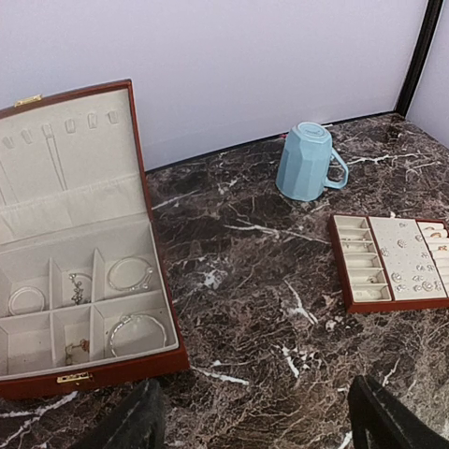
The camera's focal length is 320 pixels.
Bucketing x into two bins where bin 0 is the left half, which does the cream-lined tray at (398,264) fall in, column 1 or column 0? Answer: column 1
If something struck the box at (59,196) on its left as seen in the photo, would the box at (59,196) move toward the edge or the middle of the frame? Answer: the middle
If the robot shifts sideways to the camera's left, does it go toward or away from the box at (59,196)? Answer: toward
